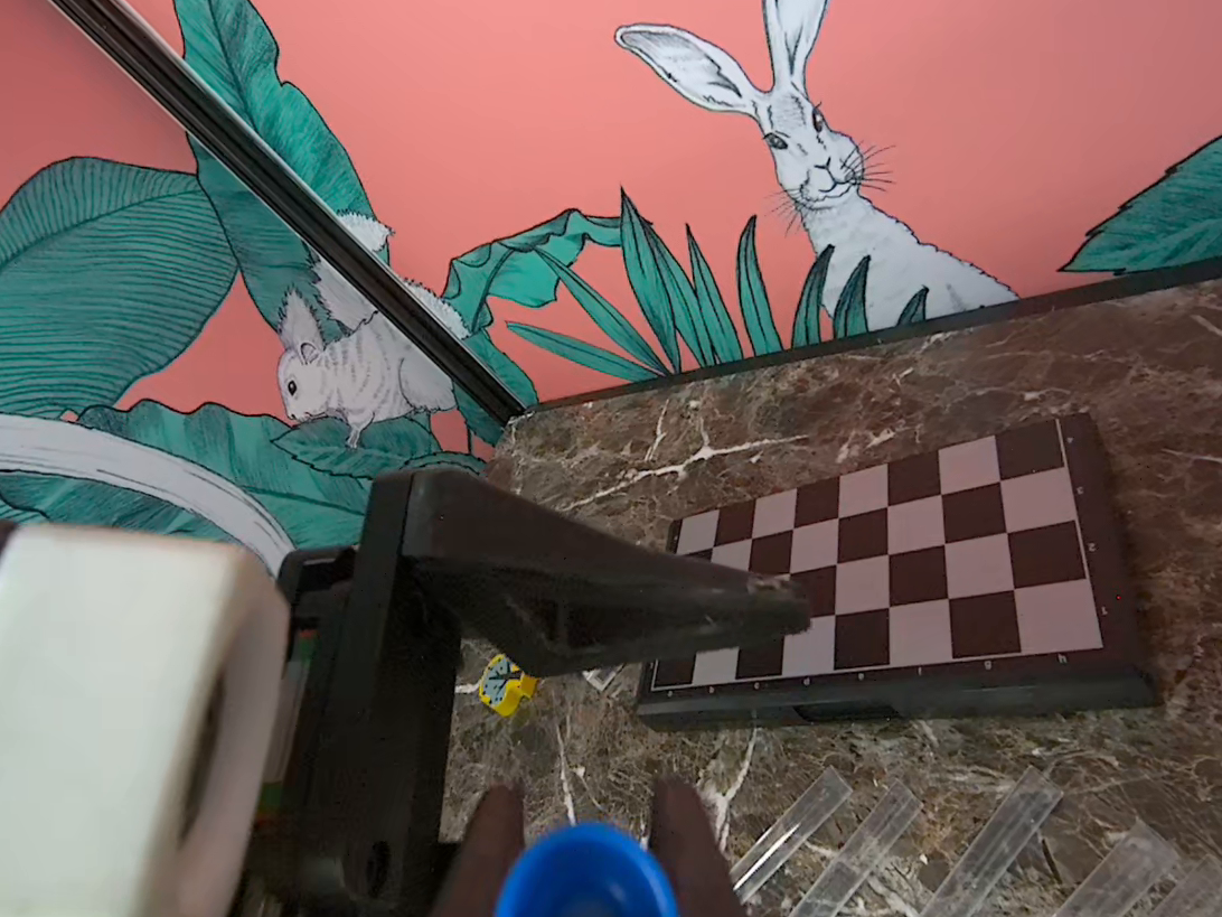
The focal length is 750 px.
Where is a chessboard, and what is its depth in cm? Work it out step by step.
Location: (956, 554)
Opposite edges: (880, 464), (897, 716)
Apparent span = √((897 − 880)² + (716 − 464)²) = 253 px
True span ≈ 14.2 cm
Distance from the camera = focal length × true span ÷ apparent span = 750 × 14.2 ÷ 253 = 42.1 cm
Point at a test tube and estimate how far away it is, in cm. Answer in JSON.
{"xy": [889, 821], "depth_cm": 37.4}
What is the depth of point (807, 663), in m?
0.429
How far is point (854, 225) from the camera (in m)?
0.575
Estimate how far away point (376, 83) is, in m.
0.691
